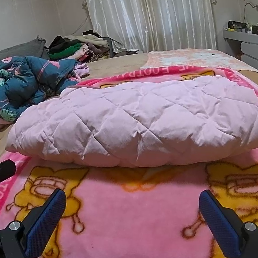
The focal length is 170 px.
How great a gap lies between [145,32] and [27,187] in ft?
9.100

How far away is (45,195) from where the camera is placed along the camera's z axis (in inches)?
10.66

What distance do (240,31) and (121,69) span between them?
2358mm

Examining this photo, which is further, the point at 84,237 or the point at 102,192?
the point at 102,192

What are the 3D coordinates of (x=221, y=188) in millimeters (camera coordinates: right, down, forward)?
(144, 90, 216)

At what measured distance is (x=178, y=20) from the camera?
2243 millimetres

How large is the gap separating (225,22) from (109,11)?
6.618 feet

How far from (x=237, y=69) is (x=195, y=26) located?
6.955 ft

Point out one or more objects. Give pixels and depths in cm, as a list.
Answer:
- crumpled dark blue floral duvet (8, 90): 76.2 cm
- pale pink quilted garment (142, 122): 25.3 cm
- pink cartoon blanket (134, 232): 19.4 cm

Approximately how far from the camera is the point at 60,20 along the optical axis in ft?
8.129

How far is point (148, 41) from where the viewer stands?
98.18 inches

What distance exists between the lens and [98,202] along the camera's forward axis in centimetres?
24.5

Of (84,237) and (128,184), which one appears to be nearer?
(84,237)

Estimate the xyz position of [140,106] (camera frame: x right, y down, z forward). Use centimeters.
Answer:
(2.0, -3.8, 27.7)

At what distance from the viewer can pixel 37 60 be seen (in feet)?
2.809

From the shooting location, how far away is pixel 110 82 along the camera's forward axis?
82.3 centimetres

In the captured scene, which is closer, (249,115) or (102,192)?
(249,115)

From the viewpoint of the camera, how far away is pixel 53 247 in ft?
0.617
